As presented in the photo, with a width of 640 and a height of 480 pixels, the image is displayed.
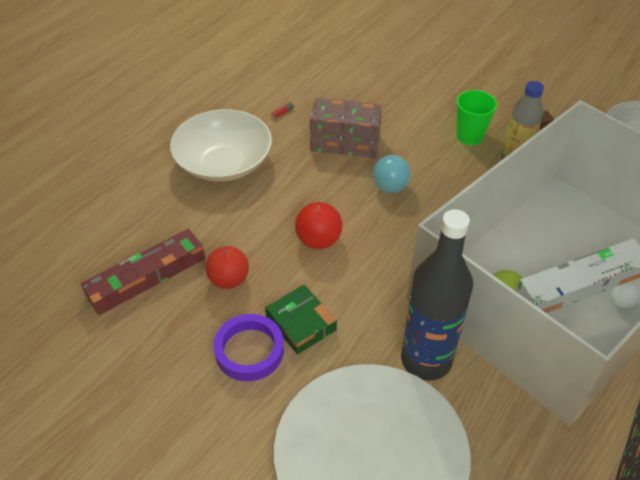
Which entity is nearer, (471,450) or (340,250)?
(471,450)

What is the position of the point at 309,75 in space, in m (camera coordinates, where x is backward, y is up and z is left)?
(-1.497, 0.344, 0.022)

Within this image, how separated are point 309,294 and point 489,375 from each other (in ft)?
0.949

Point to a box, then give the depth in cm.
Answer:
[345,127], 128.6 cm

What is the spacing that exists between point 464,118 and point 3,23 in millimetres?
1067

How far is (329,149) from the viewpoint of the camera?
1332mm

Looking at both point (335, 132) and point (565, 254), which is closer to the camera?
point (565, 254)

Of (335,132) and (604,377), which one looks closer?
(604,377)

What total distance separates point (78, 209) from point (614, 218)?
926mm

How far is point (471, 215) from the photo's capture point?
110.6cm

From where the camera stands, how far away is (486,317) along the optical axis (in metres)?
0.988

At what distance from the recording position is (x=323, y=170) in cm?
130.9

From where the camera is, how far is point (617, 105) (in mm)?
1393

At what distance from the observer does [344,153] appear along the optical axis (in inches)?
52.49

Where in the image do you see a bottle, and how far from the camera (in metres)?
[438,303], 0.885 metres

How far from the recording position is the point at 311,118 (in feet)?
4.219

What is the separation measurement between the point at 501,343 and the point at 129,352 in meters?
0.537

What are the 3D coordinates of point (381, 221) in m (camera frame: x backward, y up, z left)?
(-1.226, 0.032, -0.105)

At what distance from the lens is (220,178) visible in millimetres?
1235
